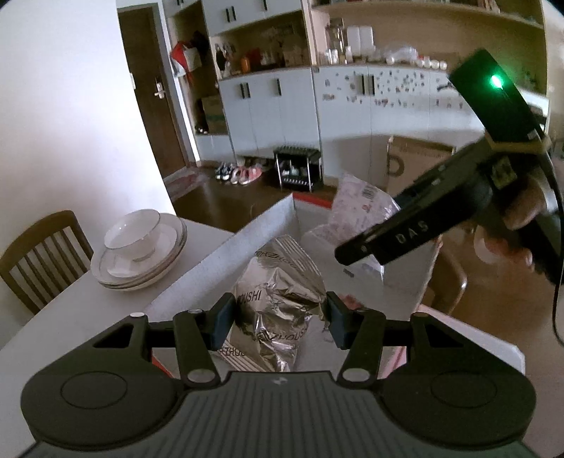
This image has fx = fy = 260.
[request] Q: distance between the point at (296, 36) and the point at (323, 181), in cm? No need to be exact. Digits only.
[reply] 129
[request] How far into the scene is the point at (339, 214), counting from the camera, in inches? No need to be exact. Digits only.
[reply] 9
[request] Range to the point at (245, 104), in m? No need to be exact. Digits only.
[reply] 2.14
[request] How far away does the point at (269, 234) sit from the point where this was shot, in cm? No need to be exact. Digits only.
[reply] 36
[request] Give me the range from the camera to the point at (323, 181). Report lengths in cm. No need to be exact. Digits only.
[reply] 215
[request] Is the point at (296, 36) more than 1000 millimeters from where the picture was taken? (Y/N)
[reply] Y
